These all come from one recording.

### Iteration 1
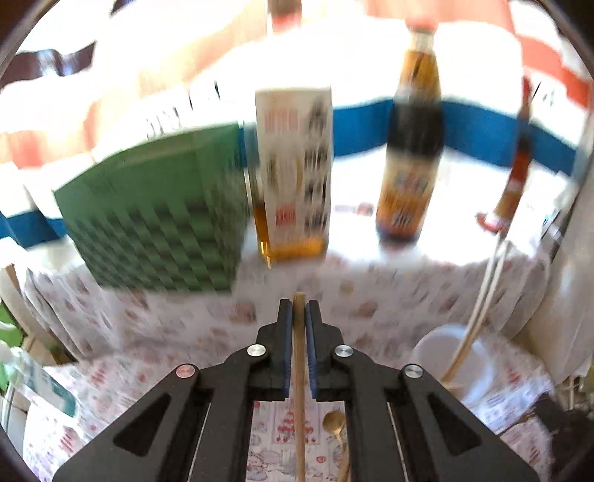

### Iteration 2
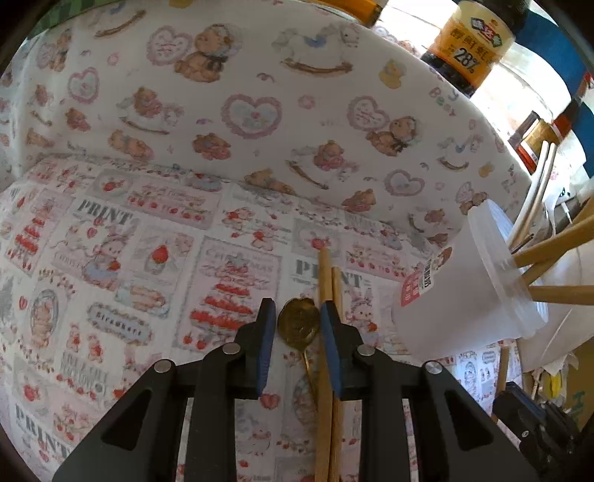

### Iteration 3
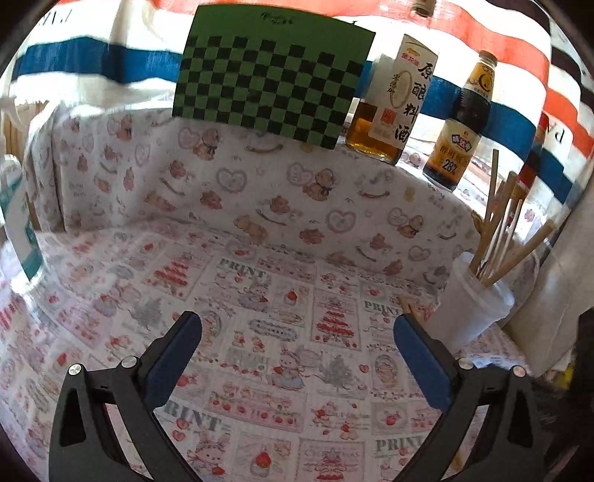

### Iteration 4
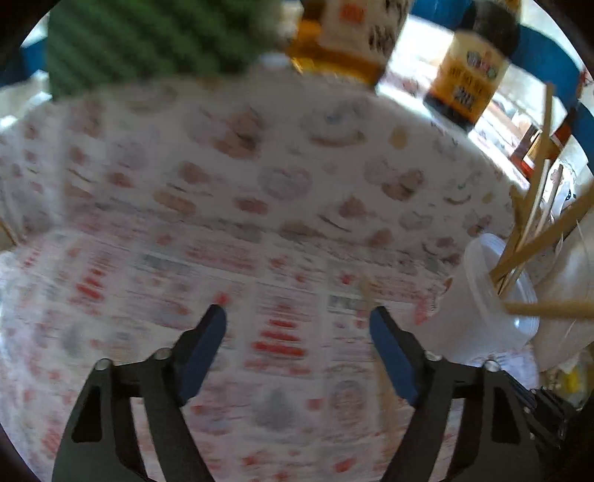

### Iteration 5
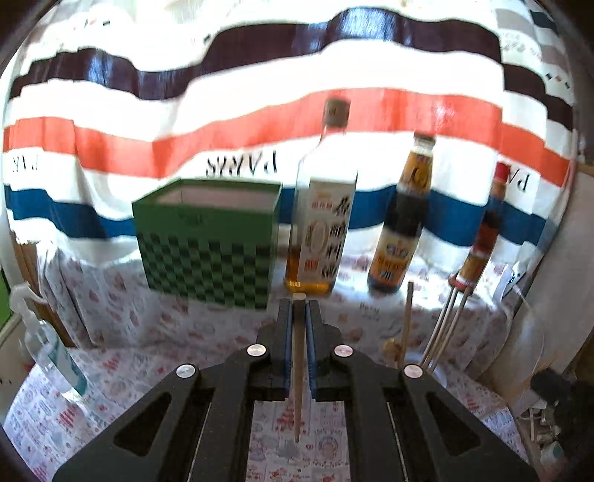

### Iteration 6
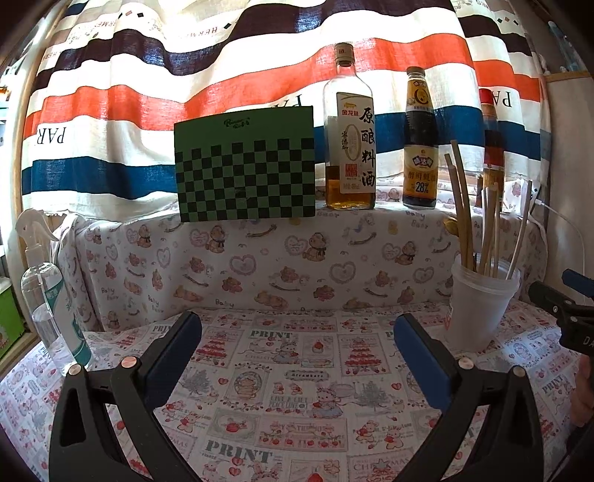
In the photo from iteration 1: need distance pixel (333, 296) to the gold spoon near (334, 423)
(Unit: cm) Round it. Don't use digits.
fifteen centimetres
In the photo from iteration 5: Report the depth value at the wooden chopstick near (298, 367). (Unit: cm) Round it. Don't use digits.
twelve centimetres
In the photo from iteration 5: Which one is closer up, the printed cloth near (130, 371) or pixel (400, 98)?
pixel (400, 98)
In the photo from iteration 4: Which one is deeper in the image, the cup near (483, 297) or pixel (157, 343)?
pixel (157, 343)
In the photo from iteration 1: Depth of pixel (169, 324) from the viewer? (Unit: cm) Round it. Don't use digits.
twenty-one centimetres
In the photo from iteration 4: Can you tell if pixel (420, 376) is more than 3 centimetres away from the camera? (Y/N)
Y
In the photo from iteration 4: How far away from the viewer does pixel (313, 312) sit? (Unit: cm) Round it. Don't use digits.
eighteen centimetres
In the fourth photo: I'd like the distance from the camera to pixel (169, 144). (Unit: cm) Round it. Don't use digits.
thirteen centimetres
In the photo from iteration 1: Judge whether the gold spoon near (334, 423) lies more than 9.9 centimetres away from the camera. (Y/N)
Y
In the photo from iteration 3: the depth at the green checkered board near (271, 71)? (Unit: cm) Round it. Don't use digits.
sixteen centimetres
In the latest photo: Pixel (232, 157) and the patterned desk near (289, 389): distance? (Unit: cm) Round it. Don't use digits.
twenty-six centimetres
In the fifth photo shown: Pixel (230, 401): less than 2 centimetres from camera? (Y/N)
N
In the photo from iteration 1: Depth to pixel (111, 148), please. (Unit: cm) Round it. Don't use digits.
twenty centimetres
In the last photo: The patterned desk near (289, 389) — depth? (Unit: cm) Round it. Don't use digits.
nineteen centimetres
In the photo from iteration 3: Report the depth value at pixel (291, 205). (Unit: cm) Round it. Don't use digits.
twenty-six centimetres
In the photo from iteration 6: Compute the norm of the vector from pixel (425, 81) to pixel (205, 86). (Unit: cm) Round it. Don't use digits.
thirty-six centimetres
